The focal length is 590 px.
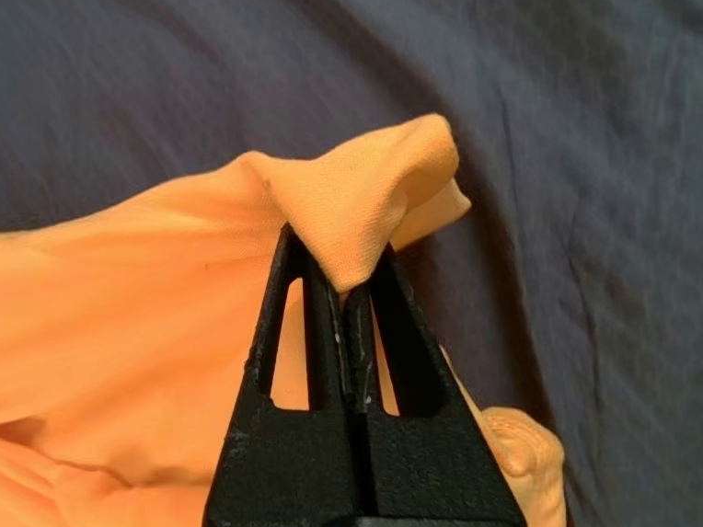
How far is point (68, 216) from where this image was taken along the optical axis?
27.5 cm

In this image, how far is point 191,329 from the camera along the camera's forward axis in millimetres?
197

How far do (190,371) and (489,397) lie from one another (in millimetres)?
103

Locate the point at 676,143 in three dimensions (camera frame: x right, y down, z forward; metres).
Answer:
(0.095, -0.036, 0.186)

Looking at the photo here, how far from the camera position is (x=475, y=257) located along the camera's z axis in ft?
0.702

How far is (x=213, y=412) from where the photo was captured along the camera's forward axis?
204 mm

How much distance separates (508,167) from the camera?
0.206 meters

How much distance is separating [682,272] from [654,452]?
0.054m

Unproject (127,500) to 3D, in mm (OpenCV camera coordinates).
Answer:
(-82, 87, 209)

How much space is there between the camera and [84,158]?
10.63 inches

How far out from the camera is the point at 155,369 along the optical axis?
8.03 inches

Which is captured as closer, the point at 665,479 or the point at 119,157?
the point at 665,479

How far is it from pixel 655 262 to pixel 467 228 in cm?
5.8

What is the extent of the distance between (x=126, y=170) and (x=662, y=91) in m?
0.209

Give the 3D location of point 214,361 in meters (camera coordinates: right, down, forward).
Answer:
(-0.047, 0.033, 0.199)

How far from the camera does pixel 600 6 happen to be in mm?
190

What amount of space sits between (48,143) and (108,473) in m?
0.162

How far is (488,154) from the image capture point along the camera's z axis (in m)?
0.205

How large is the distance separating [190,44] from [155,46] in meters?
0.019

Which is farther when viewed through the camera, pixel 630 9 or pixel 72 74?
pixel 72 74
